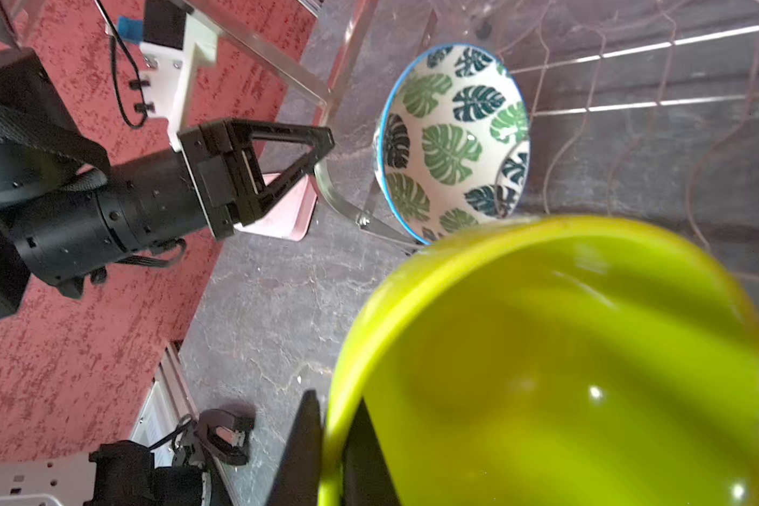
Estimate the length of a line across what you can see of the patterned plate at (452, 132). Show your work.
Actual span: about 11.0 cm
Opposite edges: (376, 165), (525, 112)
Span in pixels = sqrt((525 - 376)^2 + (165 - 112)^2) = 158 px
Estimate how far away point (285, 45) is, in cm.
76.6
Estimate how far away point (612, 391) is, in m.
0.110
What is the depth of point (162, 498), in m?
0.399
